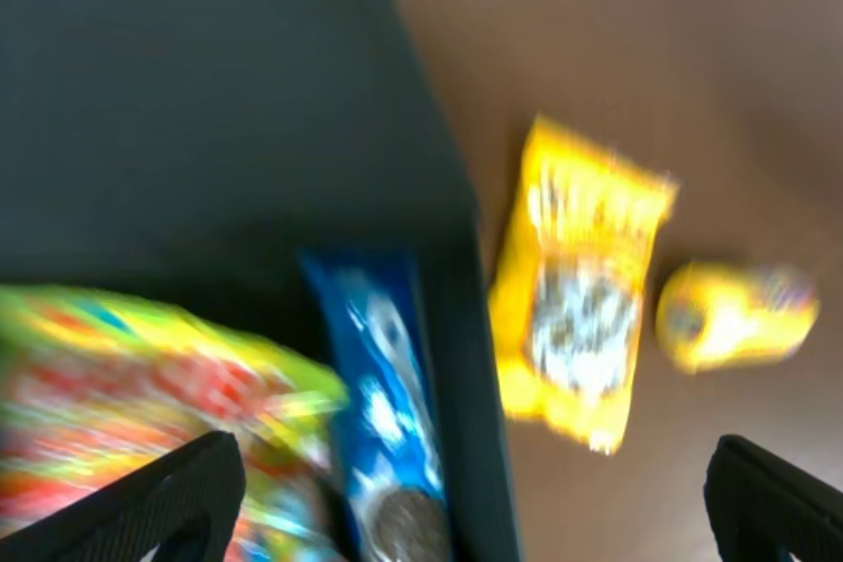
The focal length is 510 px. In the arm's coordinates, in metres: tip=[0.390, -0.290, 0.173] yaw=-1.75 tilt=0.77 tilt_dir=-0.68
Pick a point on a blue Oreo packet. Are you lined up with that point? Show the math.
Blue Oreo packet: at (381, 428)
Spot straight below the gripper: (324, 415)
Gap right in the image ≈ 0.022 m
Gap up in the image ≈ -0.005 m
Image right, in the arm's axes = (cos(yaw), sin(yaw)) = (cos(-1.75), sin(-1.75)) = (-0.178, -0.984)
Image up, in the arm's axes = (-sin(yaw), cos(yaw)) = (0.984, -0.178)
Move = gap right × image right + gap up × image up = 0.022 × (-0.178, -0.984) + (-0.005) × (0.984, -0.178) = (-0.009, -0.021) m
Goal = tip + move = (0.390, -0.290) + (-0.009, -0.021) = (0.381, -0.311) m
Length of the move = √((-0.009)² + (-0.021)²) = 0.023 m
Lined up (within 0.02 m)? 0.023 ≥ 0.02, so no
